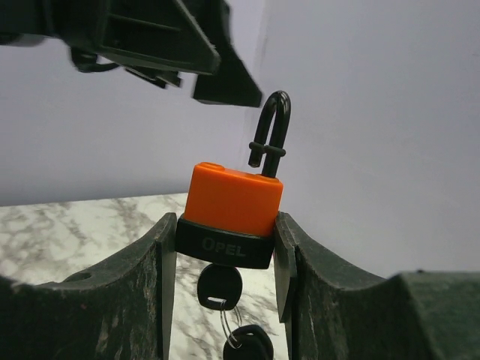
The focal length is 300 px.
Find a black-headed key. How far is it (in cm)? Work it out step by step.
Location: (220, 286)
Edge pixels: (197, 284), (241, 291)
Size in the image = sqrt((241 - 197)**2 + (291 - 284)**2) = 45 px
Actual size ~ 2.2 cm
Distance = focal length * actual size / size in the image = 300 * 2.2 / 45 = 14.7 cm
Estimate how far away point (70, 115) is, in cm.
64.5
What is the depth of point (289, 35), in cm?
81.8
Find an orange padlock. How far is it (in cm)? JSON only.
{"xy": [233, 199], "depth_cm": 13.1}
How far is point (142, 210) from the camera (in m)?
0.723
